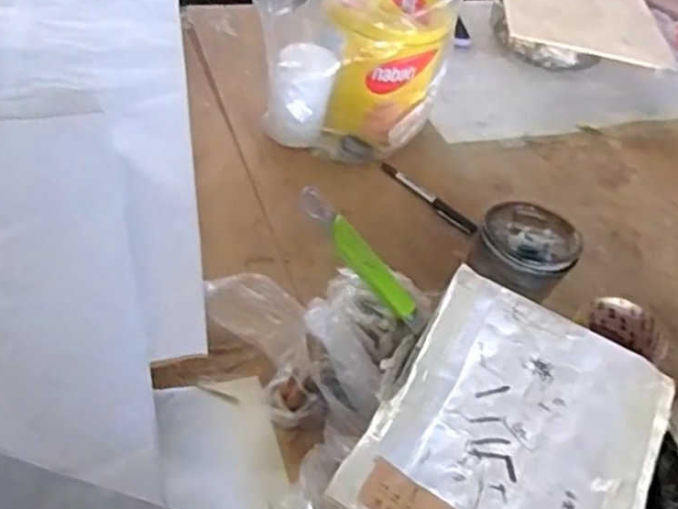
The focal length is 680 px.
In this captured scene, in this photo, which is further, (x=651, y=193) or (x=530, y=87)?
(x=530, y=87)

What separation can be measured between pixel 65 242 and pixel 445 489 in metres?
0.354

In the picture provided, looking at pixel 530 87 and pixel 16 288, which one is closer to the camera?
pixel 16 288

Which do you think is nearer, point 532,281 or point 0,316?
point 0,316

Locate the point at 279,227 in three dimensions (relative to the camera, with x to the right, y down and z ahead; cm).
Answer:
(-6.4, -2.8, 72.2)

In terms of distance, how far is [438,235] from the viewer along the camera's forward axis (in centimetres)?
75.9

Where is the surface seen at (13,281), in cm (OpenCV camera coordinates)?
(-26.4, 2.2, 52.6)

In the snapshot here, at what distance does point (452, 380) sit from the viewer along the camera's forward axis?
21.24 inches

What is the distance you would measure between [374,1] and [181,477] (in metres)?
0.518

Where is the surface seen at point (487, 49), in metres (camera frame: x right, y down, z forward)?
(0.220, -0.310, 1.058)

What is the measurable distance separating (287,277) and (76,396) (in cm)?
24.5

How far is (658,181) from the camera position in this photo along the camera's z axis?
2.955ft

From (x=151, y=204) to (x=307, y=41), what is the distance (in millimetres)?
273

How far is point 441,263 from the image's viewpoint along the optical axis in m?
0.726

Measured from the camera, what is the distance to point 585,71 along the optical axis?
106.0cm

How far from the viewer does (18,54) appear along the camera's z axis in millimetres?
699

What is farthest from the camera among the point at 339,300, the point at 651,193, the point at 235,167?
the point at 651,193

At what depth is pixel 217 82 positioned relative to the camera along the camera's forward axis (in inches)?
33.54

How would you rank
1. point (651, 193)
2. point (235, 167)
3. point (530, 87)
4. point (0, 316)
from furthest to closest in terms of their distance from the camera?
point (530, 87) > point (651, 193) > point (235, 167) > point (0, 316)

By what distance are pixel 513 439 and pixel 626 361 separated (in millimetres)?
133

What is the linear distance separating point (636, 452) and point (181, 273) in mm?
371

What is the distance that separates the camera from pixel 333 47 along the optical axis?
759mm

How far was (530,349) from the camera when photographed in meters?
0.578
